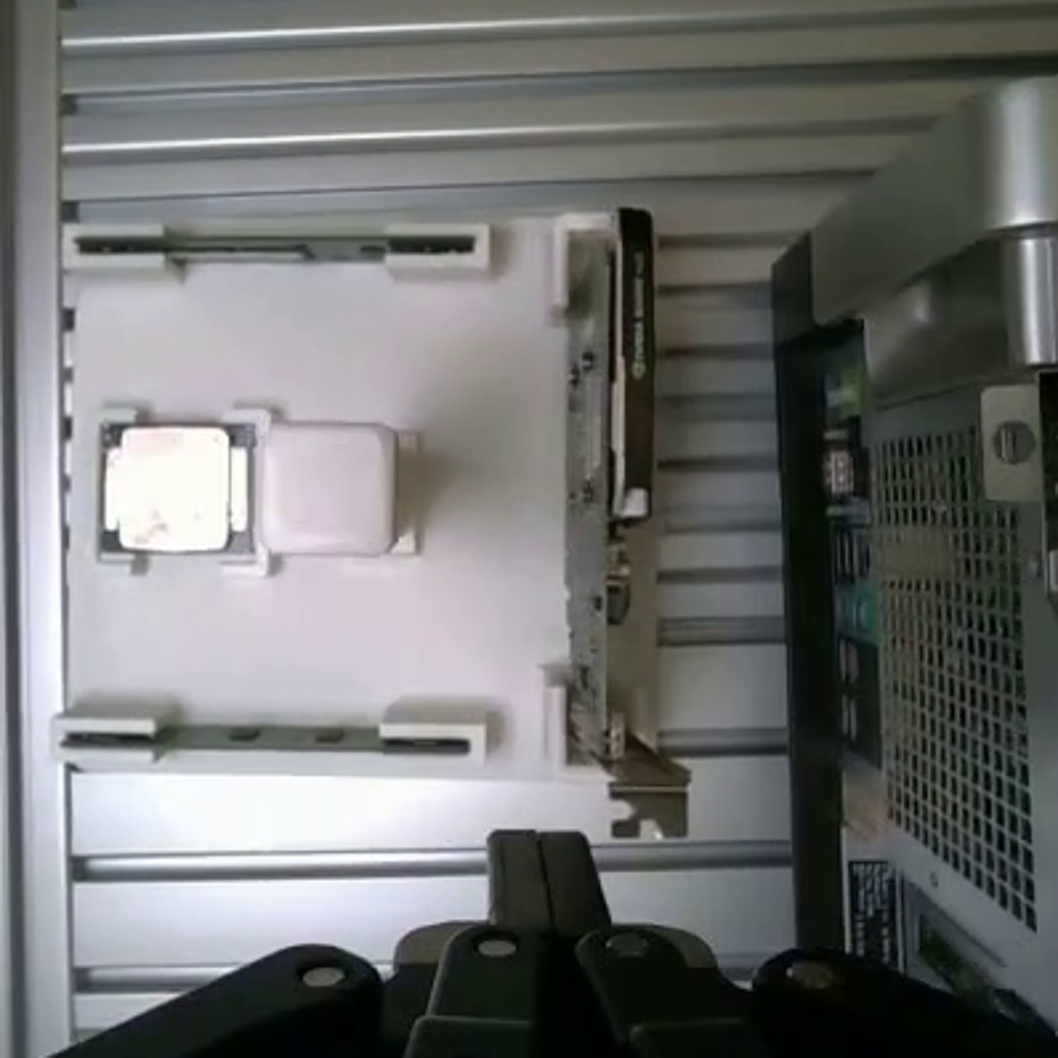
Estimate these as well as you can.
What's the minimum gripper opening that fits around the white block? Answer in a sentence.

To grasp the white block, the gripper must open about 2.9 cm.

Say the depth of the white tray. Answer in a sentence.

The white tray has a depth from the camera of 36.8 cm.

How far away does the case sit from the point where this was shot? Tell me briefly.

Measured from the camera, the case is 27.1 cm away.

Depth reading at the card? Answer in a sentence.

The distance between the lens and the card is 29.3 cm.

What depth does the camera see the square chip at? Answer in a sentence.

In camera coordinates, the square chip has a depth of 35.8 cm.

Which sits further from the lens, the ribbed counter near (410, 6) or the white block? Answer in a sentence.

When the white block and the ribbed counter are compared by camera distance, the farther is the ribbed counter.

